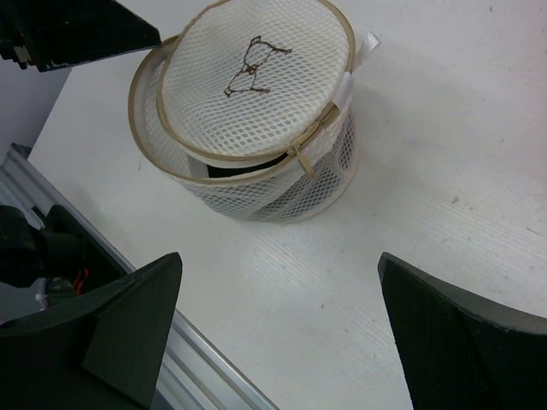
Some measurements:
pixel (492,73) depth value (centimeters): 30
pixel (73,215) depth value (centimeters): 51
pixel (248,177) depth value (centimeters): 24
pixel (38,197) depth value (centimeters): 56
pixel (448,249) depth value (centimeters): 30
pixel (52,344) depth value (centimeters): 7
